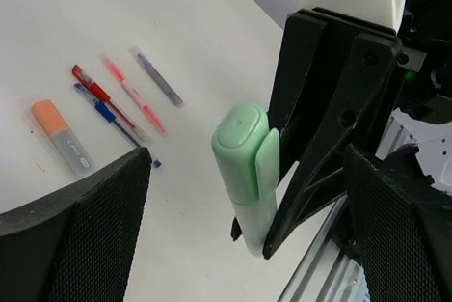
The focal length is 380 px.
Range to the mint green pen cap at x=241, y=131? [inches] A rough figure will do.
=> Roughly 5 inches.
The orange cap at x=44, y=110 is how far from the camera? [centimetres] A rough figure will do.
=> Roughly 43 centimetres.
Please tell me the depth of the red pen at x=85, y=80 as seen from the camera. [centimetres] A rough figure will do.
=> Roughly 49 centimetres.
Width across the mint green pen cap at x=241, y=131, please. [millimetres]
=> Roughly 15 millimetres.
